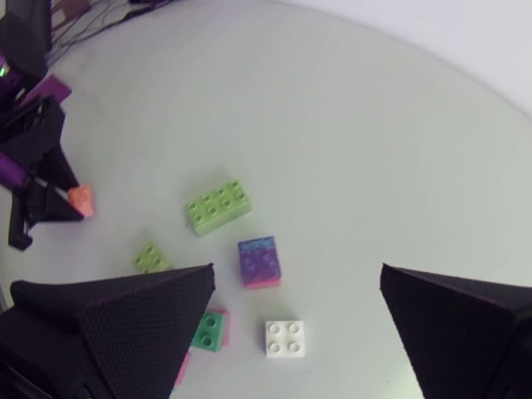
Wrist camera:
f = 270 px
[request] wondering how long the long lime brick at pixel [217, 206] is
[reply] ~6 centimeters.
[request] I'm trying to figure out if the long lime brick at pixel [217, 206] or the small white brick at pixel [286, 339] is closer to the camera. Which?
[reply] The small white brick.
